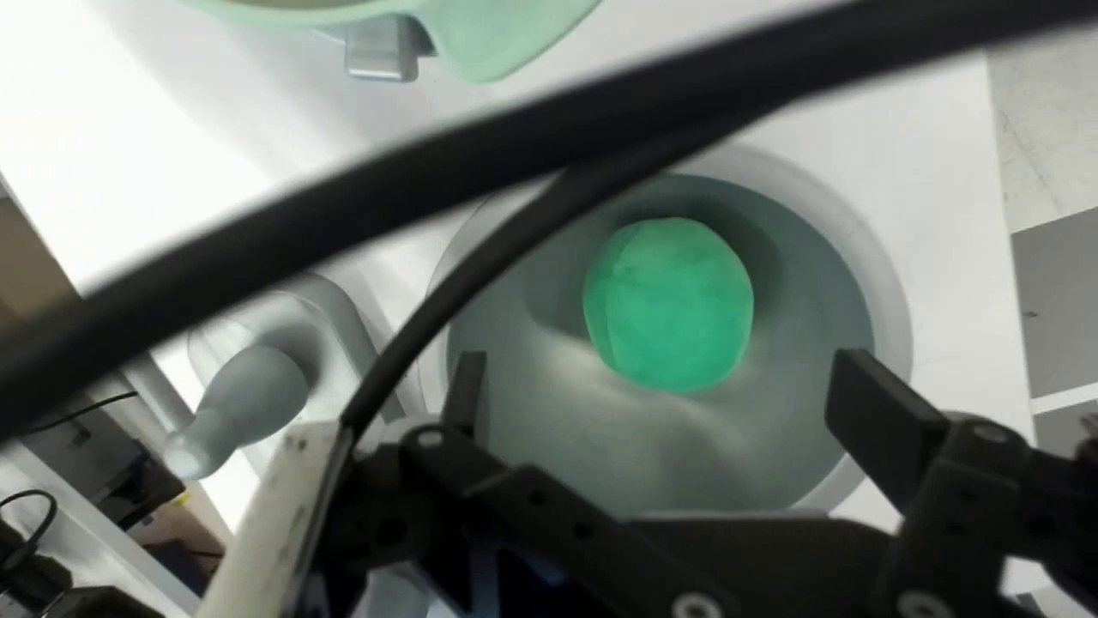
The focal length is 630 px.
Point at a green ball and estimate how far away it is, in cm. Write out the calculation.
Pixel: (669, 297)
Endpoints: (650, 386), (687, 219)
Apparent span = √((687 − 650)² + (386 − 219)²) = 171 px
Real span ≈ 5.9 cm
Depth = focal length × real span ÷ apparent span = 630 × 5.9 ÷ 171 = 21.7 cm
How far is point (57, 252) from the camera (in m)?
0.221
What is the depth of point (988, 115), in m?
0.175
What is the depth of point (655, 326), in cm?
21.3
